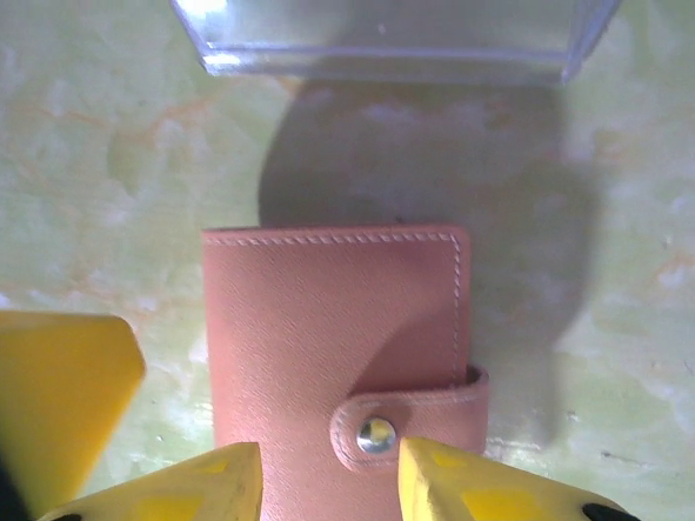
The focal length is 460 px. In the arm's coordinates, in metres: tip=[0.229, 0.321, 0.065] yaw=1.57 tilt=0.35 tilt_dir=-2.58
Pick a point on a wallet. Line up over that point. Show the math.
Wallet: pixel (338, 332)
Going straight down, the gripper lands at: (348, 413)
Gap right in the image ≈ -0.002 m
Gap up in the image ≈ 0.020 m
Image right, in the arm's axes = (cos(yaw), sin(yaw)) = (cos(1.57), sin(1.57)) = (0.001, 1.000)
Image up, in the arm's axes = (-sin(yaw), cos(yaw)) = (-1.000, 0.001)
Move = gap right · image right + gap up · image up = -0.002 · (0.001, 1.000) + 0.020 · (-1.000, 0.001) = (-0.020, -0.002) m
New position = tip + move = (0.229, 0.321) + (-0.020, -0.002) = (0.209, 0.319) m
Length of the move = √((-0.020)² + (-0.002)²) = 0.02010 m
Lined up to begin with (within 0.02 m)? 0.02010 ≥ 0.02, so no
